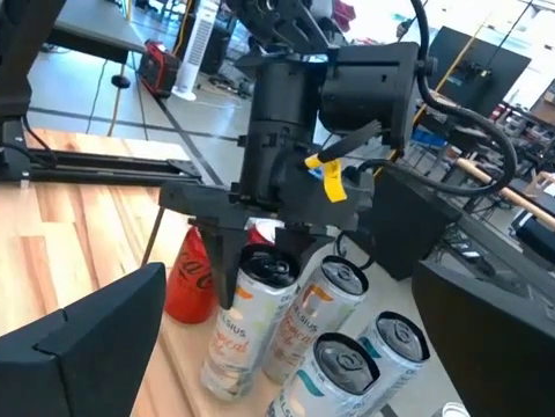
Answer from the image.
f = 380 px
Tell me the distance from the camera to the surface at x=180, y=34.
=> I'd say 11.7 ft.
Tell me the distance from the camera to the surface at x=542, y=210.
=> I'd say 7.2 ft.
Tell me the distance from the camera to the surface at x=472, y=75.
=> I'd say 8.3 ft.
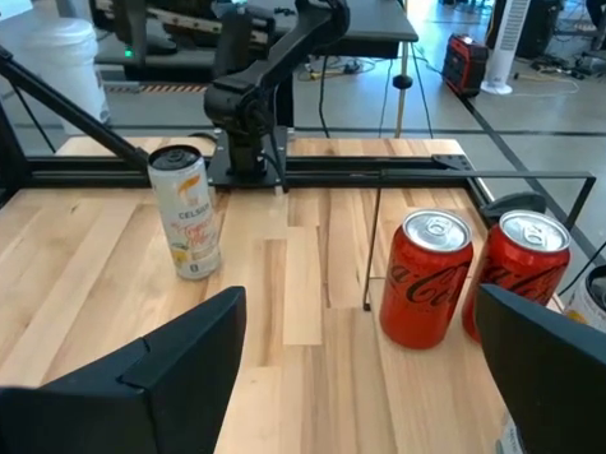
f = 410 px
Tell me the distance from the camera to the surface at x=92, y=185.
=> I'd say 2.2 ft.
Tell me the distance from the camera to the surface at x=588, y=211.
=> I'd say 6.7 ft.
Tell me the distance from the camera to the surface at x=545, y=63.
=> I'd say 12.7 ft.
